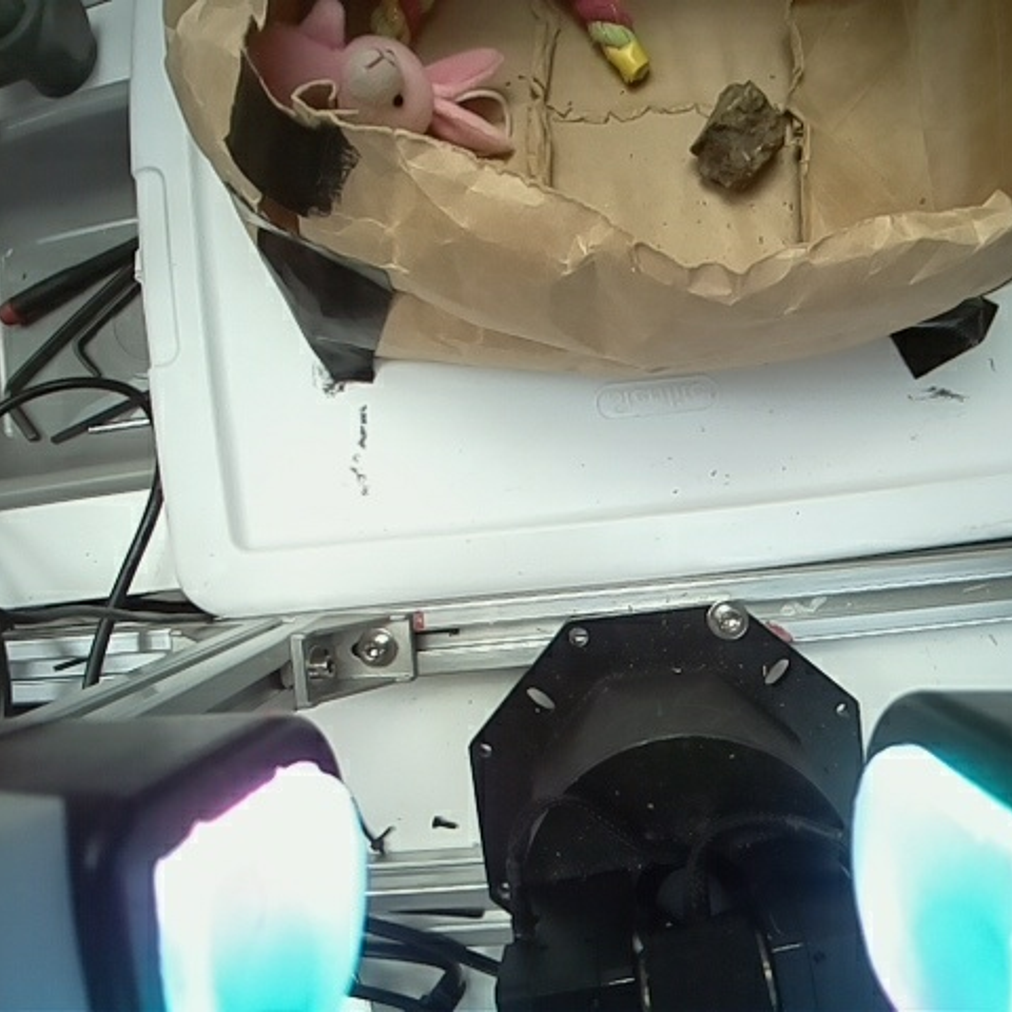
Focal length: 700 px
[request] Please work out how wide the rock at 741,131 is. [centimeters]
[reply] 2.9 cm
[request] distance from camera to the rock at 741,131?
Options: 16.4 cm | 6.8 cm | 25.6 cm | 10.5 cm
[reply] 25.6 cm
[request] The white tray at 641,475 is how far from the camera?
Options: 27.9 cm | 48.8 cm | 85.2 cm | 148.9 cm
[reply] 27.9 cm
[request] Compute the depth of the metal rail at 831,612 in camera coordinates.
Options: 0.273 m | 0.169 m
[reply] 0.273 m
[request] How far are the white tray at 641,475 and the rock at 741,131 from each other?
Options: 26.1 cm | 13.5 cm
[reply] 13.5 cm
